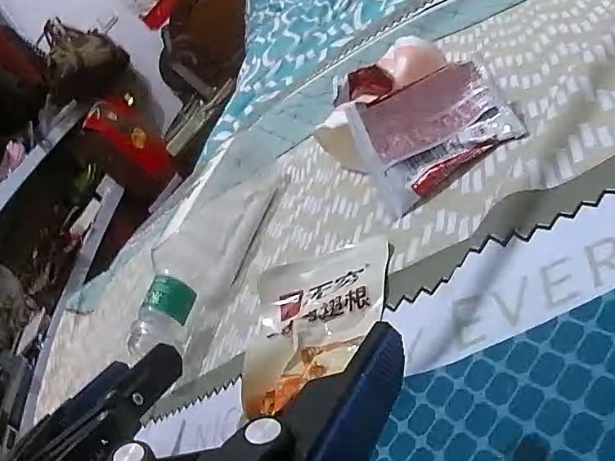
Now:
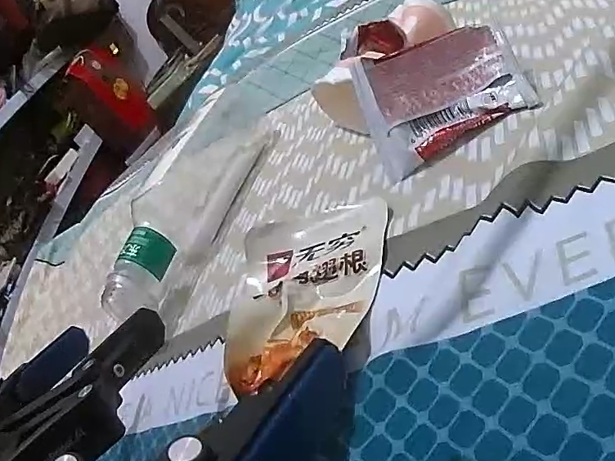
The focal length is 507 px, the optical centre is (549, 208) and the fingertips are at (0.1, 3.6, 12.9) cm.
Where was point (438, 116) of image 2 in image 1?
[431, 153]
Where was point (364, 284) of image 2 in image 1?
[367, 318]
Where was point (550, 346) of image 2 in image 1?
[535, 369]
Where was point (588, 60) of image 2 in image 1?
[569, 87]
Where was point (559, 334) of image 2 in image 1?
[543, 357]
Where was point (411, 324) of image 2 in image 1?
[410, 354]
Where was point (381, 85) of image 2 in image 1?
[375, 127]
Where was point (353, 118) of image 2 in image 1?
[354, 160]
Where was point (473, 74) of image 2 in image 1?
[462, 110]
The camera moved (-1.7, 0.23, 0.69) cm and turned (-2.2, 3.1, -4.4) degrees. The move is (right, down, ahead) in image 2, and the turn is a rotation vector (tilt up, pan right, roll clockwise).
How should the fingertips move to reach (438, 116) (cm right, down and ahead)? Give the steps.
Match in image 1: (431, 153)
Lens distortion: small
With the camera's turn undone = (431, 153) rotated by (2.2, -3.1, 4.4) degrees = (406, 122)
Shift in x = 406 − 438 = -32 px
Pixels from centre = 406 − 549 = -143 px
Depth = (focal length × move right − pixels from centre × move ahead) / shift = (507 × (-1.7) − (-143) × 0.69) / (-32) = (-861.9 − (-98.67)) / (-32) = -763.23 / (-32) = 23.9 cm
Right of the camera ≈ -5.4 cm
Down from the camera ≈ -4.4 cm
From the fingertips = (right, down, depth) − fingertips = (-5.4, -4.4, 23.9) − (0.1, 3.6, 12.9) = (-5.5, -8.0, 11.0) cm
Between the fingers? no
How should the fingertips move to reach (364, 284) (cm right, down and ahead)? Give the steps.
Match in image 1: (367, 318)
Lens distortion: too large to triangulate
Estimated depth ≈ 19.6 cm
Right of the camera ≈ -7.6 cm
Down from the camera ≈ 3.1 cm
From the fingertips = (right, down, depth) − fingertips = (-7.6, 3.1, 19.6) − (0.1, 3.6, 12.9) = (-7.7, -0.5, 6.7) cm
Between the fingers? no
